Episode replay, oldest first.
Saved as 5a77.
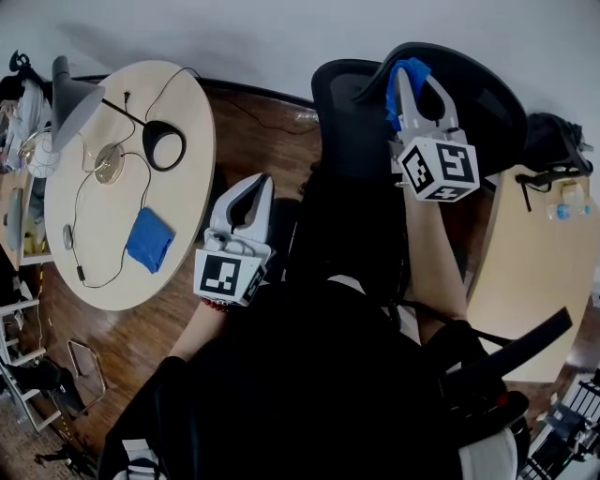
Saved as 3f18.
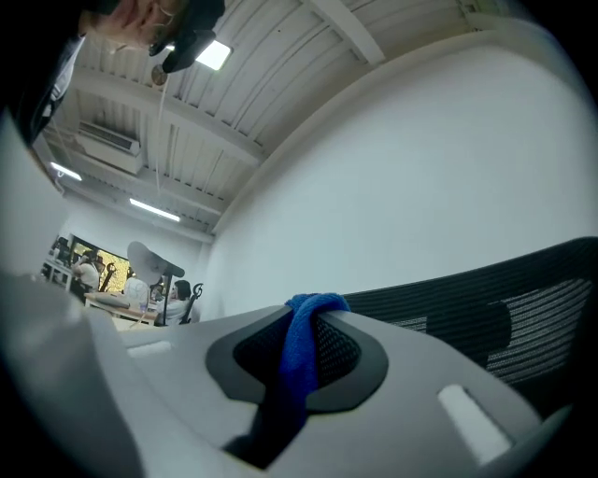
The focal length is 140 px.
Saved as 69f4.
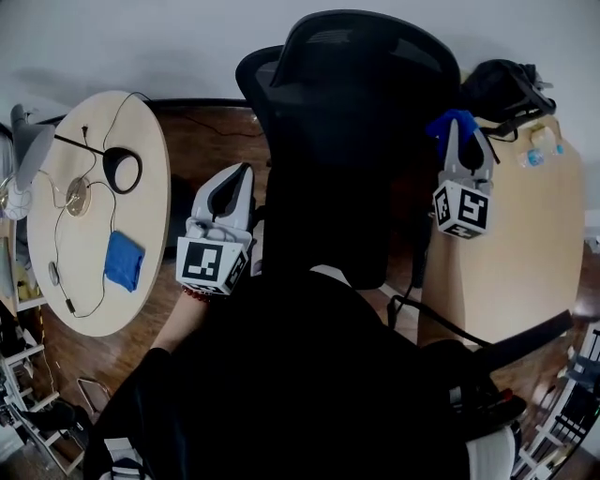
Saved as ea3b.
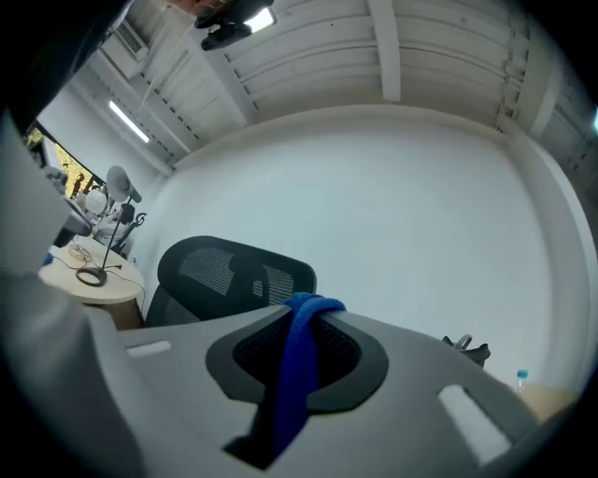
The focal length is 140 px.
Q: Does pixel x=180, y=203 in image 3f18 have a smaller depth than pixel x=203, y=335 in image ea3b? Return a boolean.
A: False
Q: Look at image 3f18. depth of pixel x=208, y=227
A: Approximately 353cm
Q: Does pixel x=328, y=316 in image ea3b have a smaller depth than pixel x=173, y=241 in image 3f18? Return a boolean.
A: True
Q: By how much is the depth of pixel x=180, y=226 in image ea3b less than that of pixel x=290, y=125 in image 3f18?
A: 22cm
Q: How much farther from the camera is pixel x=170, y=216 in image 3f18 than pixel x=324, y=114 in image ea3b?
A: 115cm
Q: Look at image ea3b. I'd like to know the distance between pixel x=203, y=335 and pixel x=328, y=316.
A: Approximately 7cm
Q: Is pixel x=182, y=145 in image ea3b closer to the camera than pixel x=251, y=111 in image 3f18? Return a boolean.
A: False
